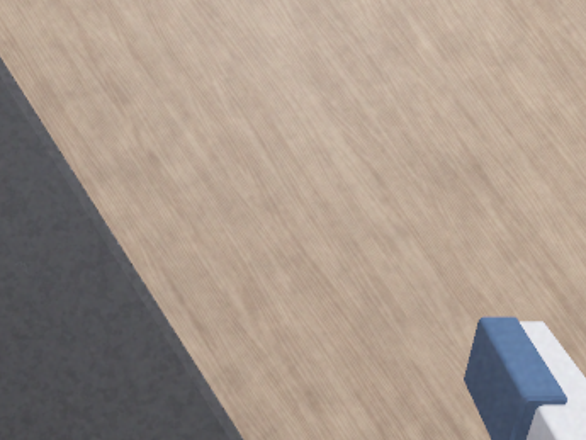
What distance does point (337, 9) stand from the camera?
3.890ft

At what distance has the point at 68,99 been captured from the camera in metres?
1.086

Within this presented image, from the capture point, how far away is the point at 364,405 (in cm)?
106.8

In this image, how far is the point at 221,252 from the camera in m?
1.078

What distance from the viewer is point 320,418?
1.053 metres

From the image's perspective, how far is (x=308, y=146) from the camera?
113.2 centimetres

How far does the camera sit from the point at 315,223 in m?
1.110
